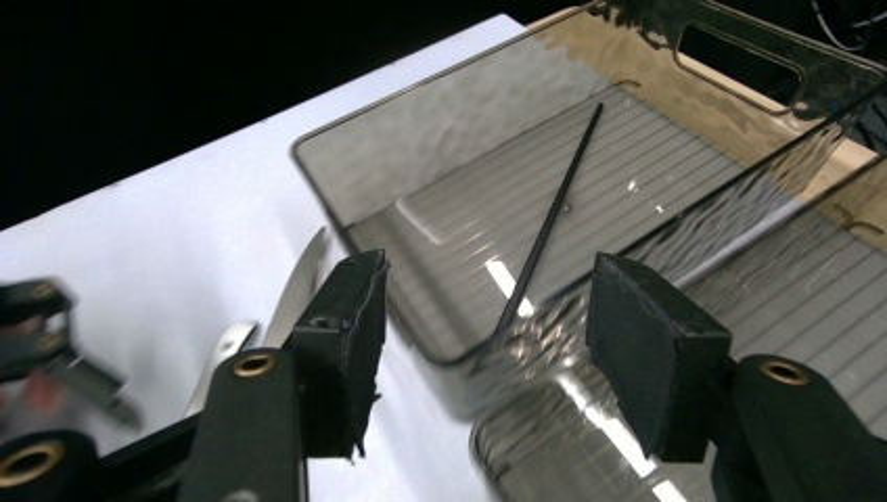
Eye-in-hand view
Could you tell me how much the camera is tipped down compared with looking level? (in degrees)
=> around 53°
